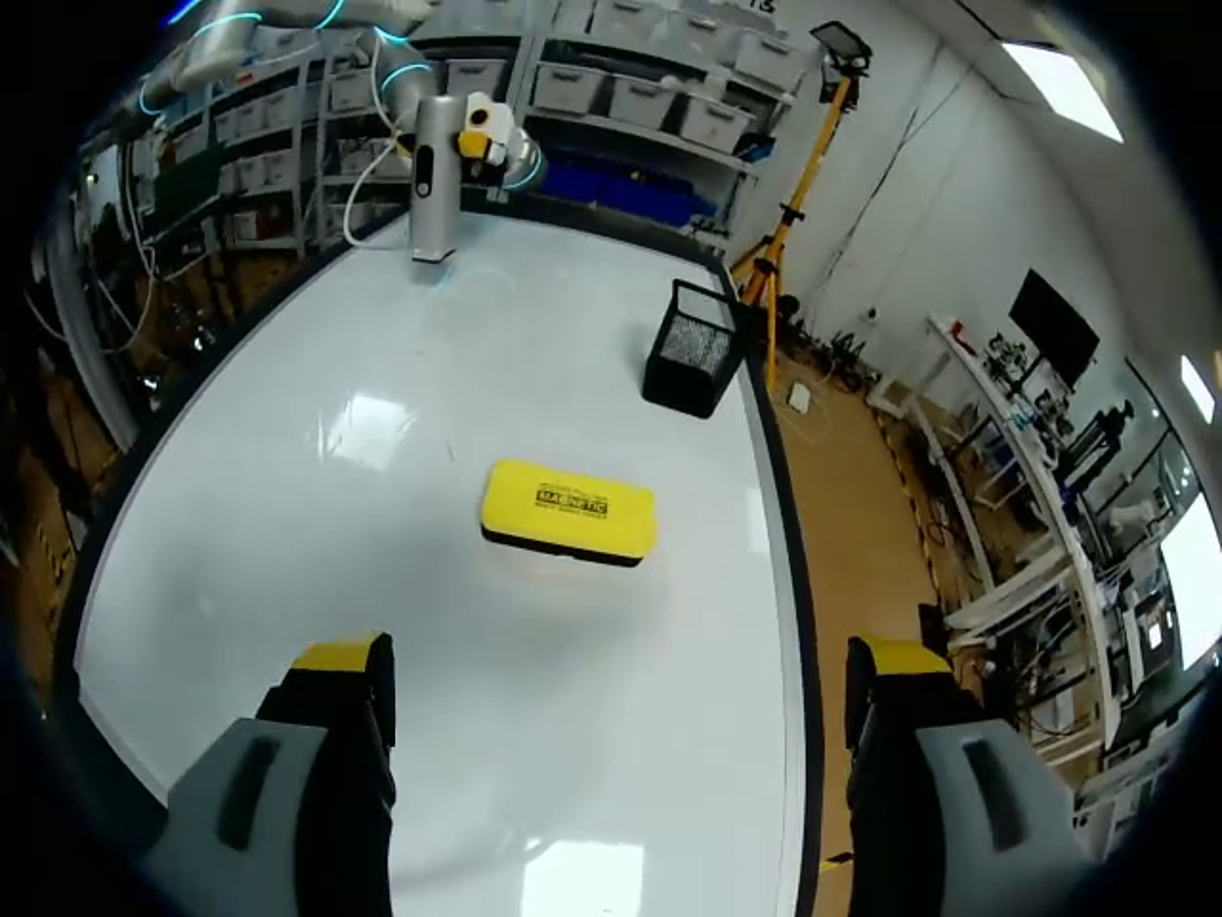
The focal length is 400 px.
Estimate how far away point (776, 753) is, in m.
0.198
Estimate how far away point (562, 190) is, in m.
1.514
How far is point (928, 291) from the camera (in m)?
2.046
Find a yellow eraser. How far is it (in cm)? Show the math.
Location: (541, 507)
Opposite edges: (486, 496), (654, 532)
Apparent size = √((654 - 486)² + (532 - 496)²) = 172 px
Real size ≈ 11.1 cm
Distance from the camera = focal length · real size / apparent size = 400 · 11.1 / 172 = 25.8 cm
